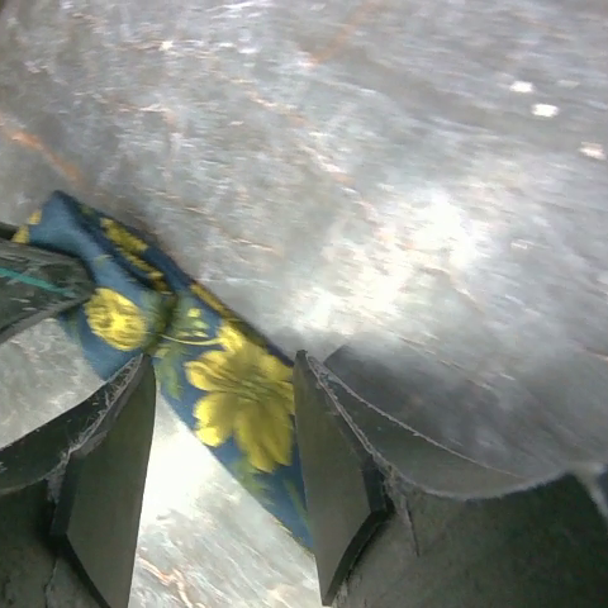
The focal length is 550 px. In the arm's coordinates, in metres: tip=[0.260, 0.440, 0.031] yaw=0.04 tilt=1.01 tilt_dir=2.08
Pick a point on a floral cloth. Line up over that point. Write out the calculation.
Floral cloth: pixel (151, 313)
Going straight down, the gripper lands at: (258, 360)
Offset right in the picture ≈ -0.033 m
Offset up in the picture ≈ 0.013 m
Picture right, in the arm's axes = (cos(yaw), sin(yaw)) = (cos(0.04), sin(0.04)) = (0.999, 0.040)
Picture up, in the arm's axes = (-sin(yaw), cos(yaw)) = (-0.040, 0.999)
Move = offset right × picture right + offset up × picture up = -0.033 × (0.999, 0.040) + 0.013 × (-0.040, 0.999) = (-0.033, 0.012) m
Goal = tip + move = (0.260, 0.440) + (-0.033, 0.012) = (0.227, 0.452) m
Length of the move = √((-0.033)² + 0.012²) = 0.035 m
Lined up already (within 0.02 m)? 0.035 ≥ 0.02, so no
